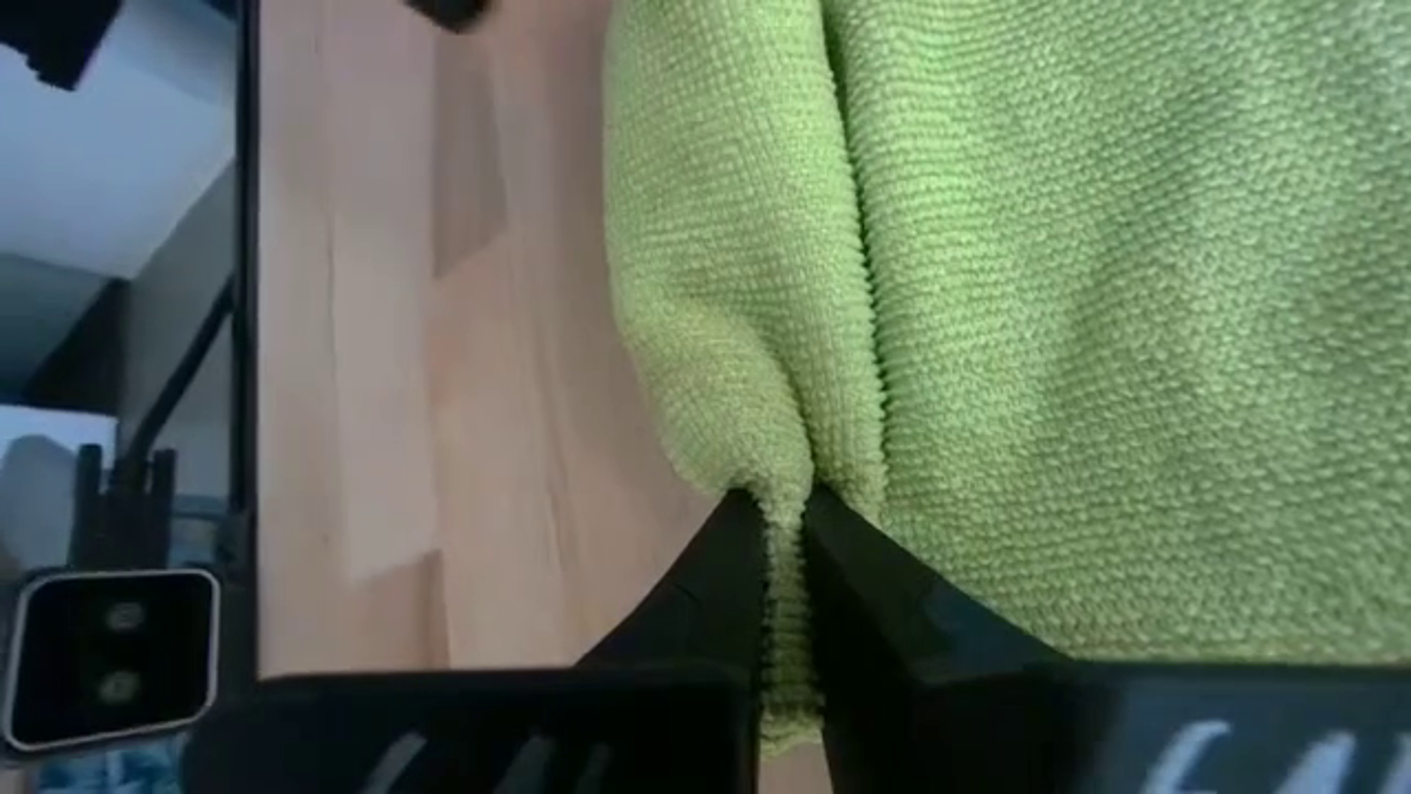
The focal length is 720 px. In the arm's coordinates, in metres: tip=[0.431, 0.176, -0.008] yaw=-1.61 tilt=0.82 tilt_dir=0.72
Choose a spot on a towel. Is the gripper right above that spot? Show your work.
Towel: pixel (777, 512)
Spot straight below the gripper: (795, 521)
Gap right in the image ≈ 0.006 m (measured parallel to the ground, though from here the point appears left of the landing spot)
Gap up in the image ≈ 0.000 m
Image right, in the arm's axes = (cos(yaw), sin(yaw)) = (cos(-1.61), sin(-1.61)) = (-0.039, -0.999)
Image up, in the arm's axes = (-sin(yaw), cos(yaw)) = (0.999, -0.039)
Move = gap right × image right + gap up × image up = 0.006 × (-0.039, -0.999) + 0.000 × (0.999, -0.039) = (0.000, -0.006) m
Target = tip + move = (0.431, 0.176) + (0.000, -0.006) = (0.431, 0.170) m
Distance to move = √(0.000² + (-0.006)²) = 0.006 m
Lined up (within 0.02 m)? 0.006 < 0.02, so yes
